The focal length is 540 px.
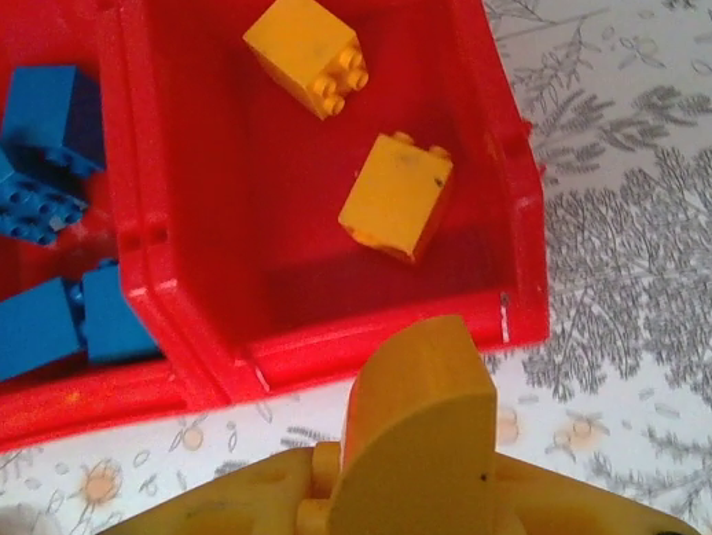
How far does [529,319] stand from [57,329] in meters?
0.186

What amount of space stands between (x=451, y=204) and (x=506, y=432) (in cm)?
9.8

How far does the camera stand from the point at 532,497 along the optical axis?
7.0cm

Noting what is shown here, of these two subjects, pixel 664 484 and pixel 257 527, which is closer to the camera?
pixel 257 527

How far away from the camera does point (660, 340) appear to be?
20.8cm

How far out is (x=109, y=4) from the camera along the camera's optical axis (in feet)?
0.626

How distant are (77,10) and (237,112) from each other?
0.073 m

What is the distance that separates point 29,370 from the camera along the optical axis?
0.730 ft

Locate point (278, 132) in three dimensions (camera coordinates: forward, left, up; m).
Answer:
(0.253, 0.036, 0.063)

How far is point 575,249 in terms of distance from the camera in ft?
0.723

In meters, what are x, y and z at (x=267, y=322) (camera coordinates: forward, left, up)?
(0.229, 0.037, -0.023)

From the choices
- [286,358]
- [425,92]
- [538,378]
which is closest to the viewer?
[286,358]

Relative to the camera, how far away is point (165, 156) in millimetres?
176

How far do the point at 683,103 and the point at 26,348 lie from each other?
0.961 ft

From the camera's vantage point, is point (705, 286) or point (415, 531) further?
point (705, 286)

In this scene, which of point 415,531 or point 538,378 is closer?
point 415,531

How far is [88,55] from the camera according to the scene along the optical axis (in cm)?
25.1

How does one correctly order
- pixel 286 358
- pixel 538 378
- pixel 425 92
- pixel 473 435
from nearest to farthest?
pixel 473 435
pixel 286 358
pixel 538 378
pixel 425 92

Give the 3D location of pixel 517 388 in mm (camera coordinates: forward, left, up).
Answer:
(216, -66, -49)

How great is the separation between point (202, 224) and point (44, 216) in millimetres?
103

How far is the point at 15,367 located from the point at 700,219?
28.6cm

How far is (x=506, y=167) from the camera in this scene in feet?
0.502

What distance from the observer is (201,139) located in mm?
207
